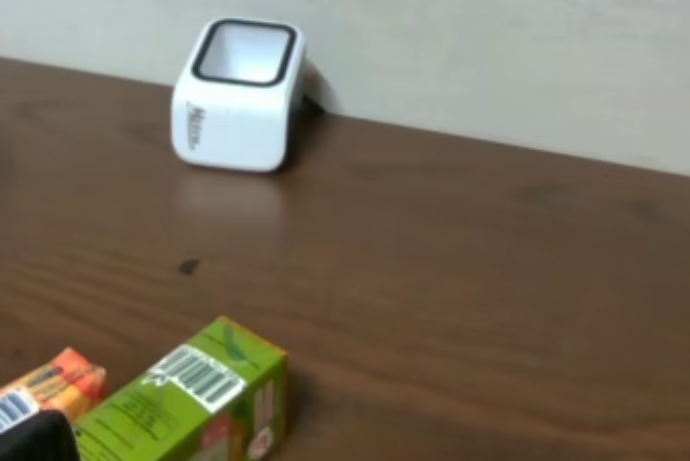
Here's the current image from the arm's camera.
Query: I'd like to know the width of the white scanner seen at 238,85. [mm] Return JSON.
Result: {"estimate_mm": 88}
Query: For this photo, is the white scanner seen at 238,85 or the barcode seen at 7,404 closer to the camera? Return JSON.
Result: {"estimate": "barcode"}
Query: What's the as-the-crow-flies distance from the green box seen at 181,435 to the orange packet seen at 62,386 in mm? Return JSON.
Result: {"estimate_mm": 55}
